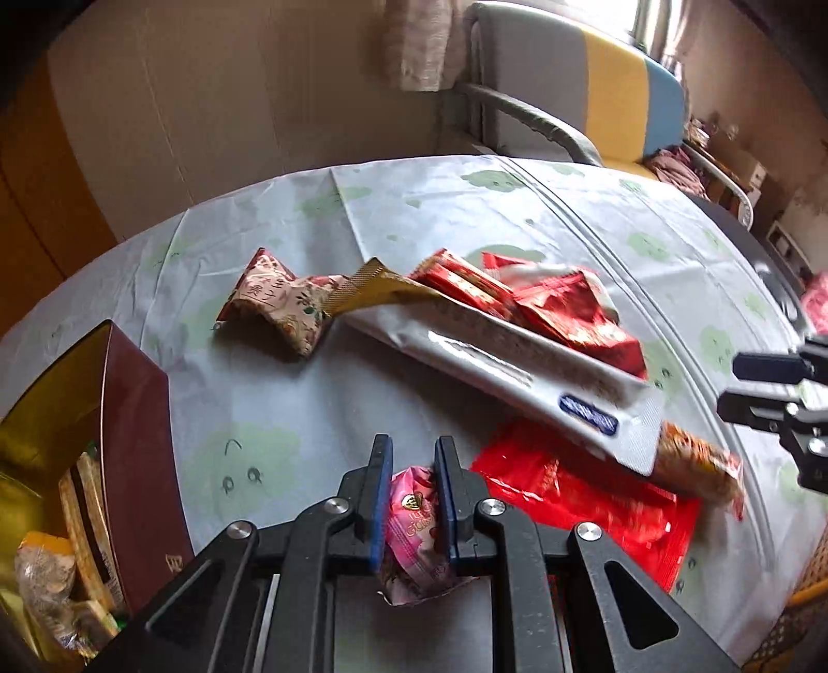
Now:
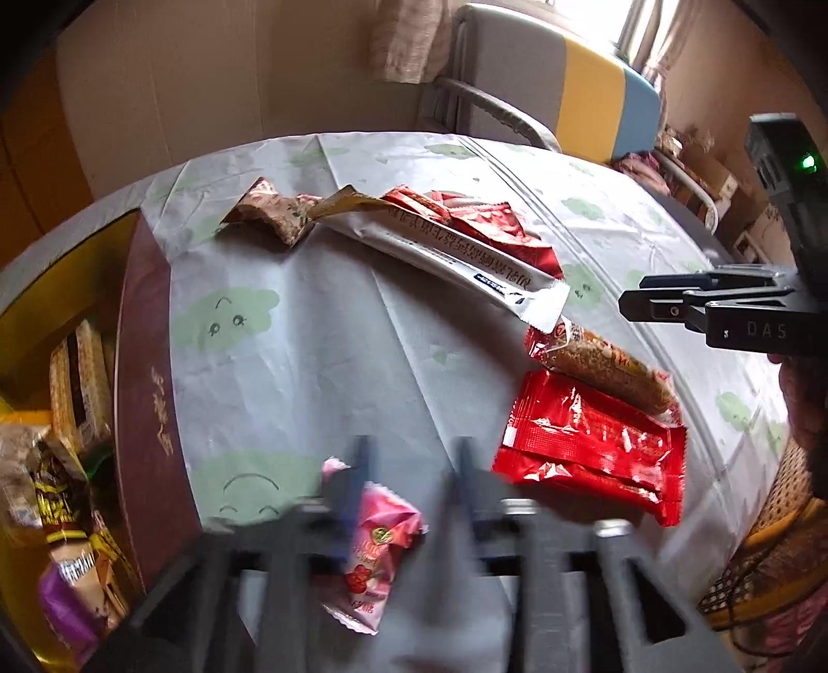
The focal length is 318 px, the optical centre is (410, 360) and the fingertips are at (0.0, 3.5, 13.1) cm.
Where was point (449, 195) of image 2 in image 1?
[505, 258]
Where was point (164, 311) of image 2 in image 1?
[168, 447]
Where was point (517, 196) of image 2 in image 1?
[578, 241]
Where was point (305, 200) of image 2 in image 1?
[319, 286]
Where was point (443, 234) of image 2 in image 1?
[513, 339]
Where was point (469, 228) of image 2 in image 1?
[539, 320]
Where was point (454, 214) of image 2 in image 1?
[519, 299]
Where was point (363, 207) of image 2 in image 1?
[398, 298]
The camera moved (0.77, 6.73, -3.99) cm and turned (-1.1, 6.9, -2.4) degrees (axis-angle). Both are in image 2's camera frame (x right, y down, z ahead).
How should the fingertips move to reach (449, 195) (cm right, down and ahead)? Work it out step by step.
Same point in image 1: (505, 258)
Lens distortion: too large to triangulate
Depth by eye ~ 22.5 cm
Right of the camera ~ 3.1 cm
Down from the camera ~ -13.0 cm
From the fingertips = (right, down, depth) - fingertips = (3.1, -13.0, 22.5) - (0.0, 3.5, 13.1) = (3.1, -16.5, 9.4) cm
Would closing now pinch that exact spot? no
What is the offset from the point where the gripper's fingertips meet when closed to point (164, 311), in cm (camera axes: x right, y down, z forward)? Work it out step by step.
Same point in image 1: (168, 447)
Lens distortion: too large to triangulate
Depth by eye ~ 14.4 cm
Right of the camera ~ -14.5 cm
Down from the camera ~ -2.9 cm
From the fingertips = (right, down, depth) - fingertips = (-14.5, -2.9, 14.4) - (0.0, 3.5, 13.1) = (-14.5, -6.4, 1.3) cm
Would closing now pinch that exact spot? no
